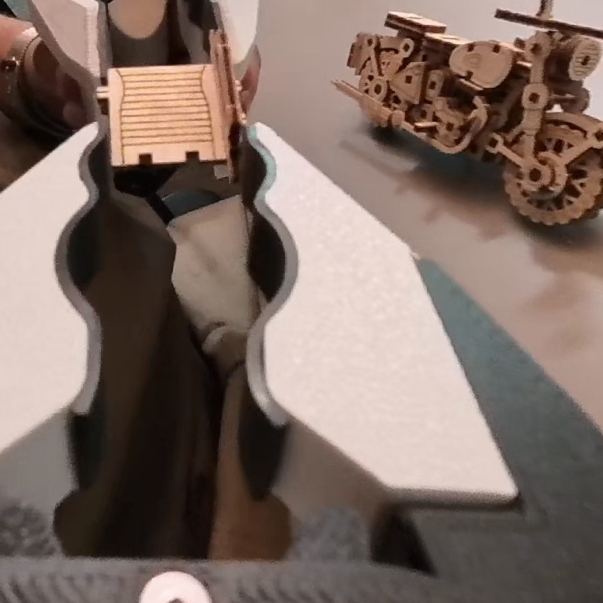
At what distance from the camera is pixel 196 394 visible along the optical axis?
0.291 meters

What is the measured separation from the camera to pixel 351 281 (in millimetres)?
92

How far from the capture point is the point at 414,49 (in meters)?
0.256

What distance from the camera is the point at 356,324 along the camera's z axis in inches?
3.40

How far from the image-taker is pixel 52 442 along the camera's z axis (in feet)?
0.226

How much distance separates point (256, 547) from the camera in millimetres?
253

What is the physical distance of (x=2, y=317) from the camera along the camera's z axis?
0.255ft

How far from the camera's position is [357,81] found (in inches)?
12.37

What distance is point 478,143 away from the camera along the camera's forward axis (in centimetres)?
24.1
